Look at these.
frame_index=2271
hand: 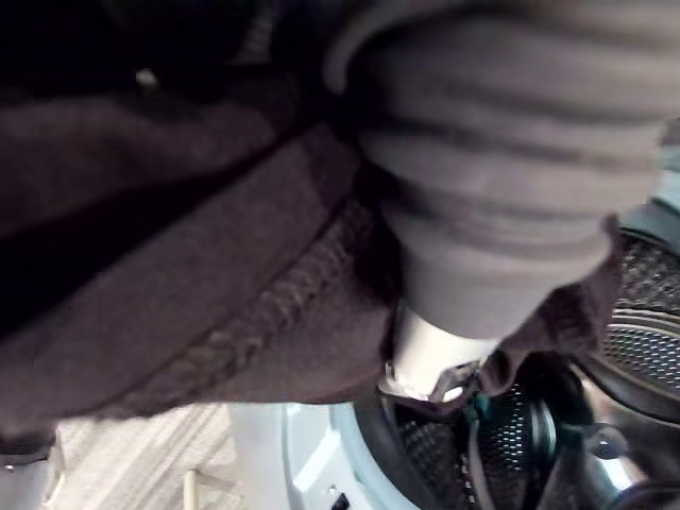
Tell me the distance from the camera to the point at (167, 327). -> about 0.061m
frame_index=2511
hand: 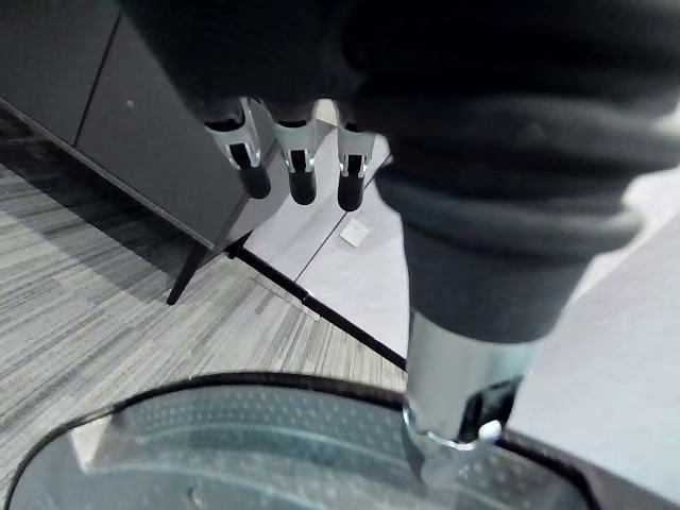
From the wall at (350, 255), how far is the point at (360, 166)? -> about 0.968m
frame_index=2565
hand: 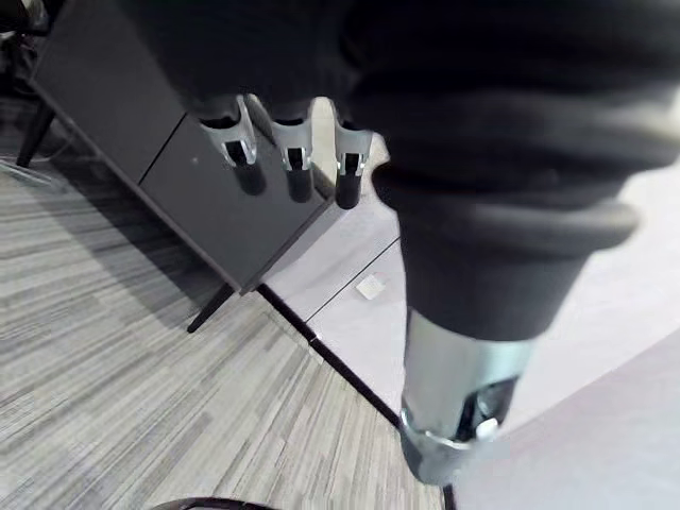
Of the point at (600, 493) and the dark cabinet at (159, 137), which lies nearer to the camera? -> the dark cabinet at (159, 137)
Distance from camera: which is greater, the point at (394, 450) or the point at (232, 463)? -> the point at (394, 450)
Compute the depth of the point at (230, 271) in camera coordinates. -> about 0.730m
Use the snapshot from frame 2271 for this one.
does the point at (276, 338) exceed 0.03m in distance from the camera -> yes
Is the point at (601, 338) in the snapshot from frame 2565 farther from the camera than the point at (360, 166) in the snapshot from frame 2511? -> yes
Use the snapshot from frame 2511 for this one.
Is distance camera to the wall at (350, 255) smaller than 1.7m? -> yes
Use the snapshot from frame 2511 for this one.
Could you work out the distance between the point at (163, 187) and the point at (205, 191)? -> about 0.086m
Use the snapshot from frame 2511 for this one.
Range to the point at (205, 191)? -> about 0.635m
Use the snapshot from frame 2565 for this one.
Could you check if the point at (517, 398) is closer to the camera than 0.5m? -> no
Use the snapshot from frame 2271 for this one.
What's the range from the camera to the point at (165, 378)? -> about 0.062m
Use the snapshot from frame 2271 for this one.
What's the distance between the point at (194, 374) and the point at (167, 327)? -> about 0.011m
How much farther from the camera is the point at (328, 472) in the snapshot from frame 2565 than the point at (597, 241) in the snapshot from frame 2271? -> 0.825m
